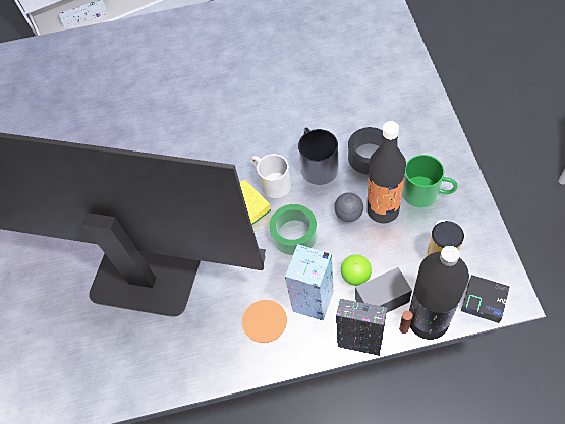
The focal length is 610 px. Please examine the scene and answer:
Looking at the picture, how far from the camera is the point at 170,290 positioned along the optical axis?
134.1 centimetres

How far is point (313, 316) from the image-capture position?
1.279 metres

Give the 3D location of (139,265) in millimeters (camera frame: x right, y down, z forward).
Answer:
(-290, 111, 1265)

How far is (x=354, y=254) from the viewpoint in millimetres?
1298

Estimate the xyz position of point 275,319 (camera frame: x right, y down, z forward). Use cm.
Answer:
(-1.5, 22.9, 128.9)

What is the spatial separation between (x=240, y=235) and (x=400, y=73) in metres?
0.764

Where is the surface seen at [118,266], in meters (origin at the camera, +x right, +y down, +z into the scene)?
(-0.337, 0.114, 1.278)

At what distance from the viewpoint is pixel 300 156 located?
1396 millimetres

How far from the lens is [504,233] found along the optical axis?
52.89 inches

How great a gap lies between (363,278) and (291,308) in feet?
0.553

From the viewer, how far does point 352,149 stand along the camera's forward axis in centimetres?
143.8

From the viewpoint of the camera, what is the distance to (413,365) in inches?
73.82

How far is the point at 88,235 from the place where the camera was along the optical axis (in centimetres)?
123.6

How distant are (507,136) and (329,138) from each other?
1.132m

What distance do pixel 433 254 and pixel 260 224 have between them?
0.478 meters

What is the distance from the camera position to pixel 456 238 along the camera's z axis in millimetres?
1214

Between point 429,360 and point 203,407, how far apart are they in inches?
28.20
